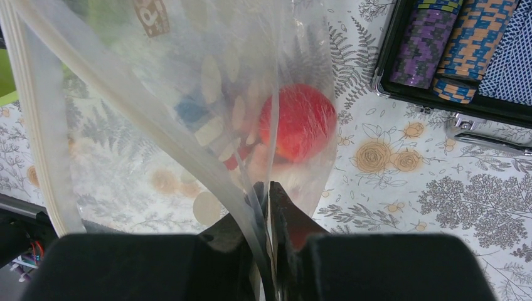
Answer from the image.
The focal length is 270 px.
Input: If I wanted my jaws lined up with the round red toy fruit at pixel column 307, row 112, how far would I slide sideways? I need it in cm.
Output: Right 4.1 centimeters.
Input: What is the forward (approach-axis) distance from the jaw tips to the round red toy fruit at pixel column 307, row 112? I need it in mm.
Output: 132 millimeters.
